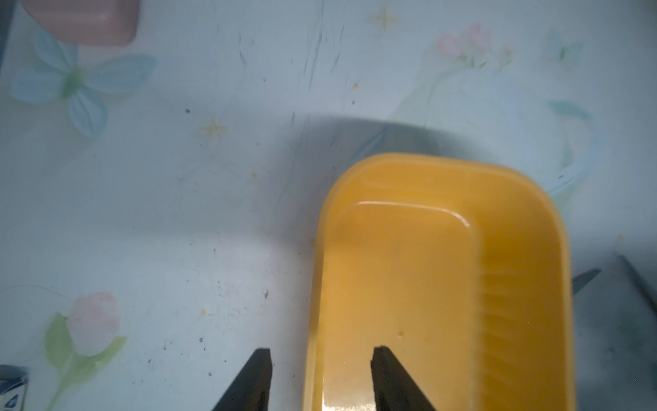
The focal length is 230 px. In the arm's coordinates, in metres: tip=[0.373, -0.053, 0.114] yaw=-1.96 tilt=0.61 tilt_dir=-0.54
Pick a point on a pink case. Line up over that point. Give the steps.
Pink case: pixel (80, 22)
Spot straight below the gripper: (310, 296)
Error right in the picture ≈ -0.188 m
Error up in the picture ≈ 0.209 m
Picture right, in the arm's axes = (cos(yaw), sin(yaw)) = (cos(-1.96), sin(-1.96)) = (-0.379, -0.925)
Picture up, in the arm's axes = (-sin(yaw), cos(yaw)) = (0.925, -0.379)
Move = error right * picture right + error up * picture up = -0.188 * (-0.379, -0.925) + 0.209 * (0.925, -0.379) = (0.265, 0.095) m
Goal = tip + move = (0.373, -0.053) + (0.265, 0.095) = (0.638, 0.042) m
Length of the move = sqrt(0.265^2 + 0.095^2) = 0.282 m
Lined up before the move (within 0.02 m)? 0.282 >= 0.02, so no
